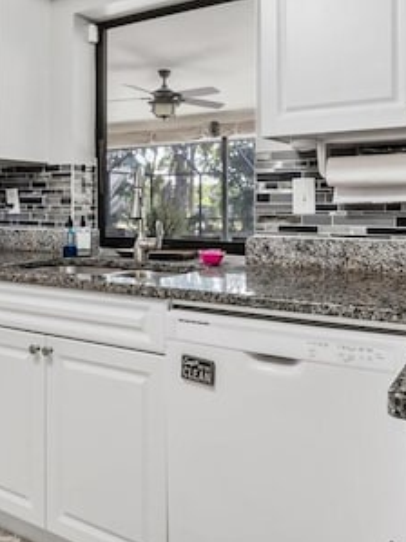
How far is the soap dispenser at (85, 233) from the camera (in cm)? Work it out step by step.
Edges: (84, 215), (84, 256)
Physical size ≈ 19.3 cm
Apparent size = 256 - 215 = 41 px
Focal length ≈ 580 px
Distance = focal length · physical size / apparent size = 580 · 19.3 / 41 = 273.0 cm
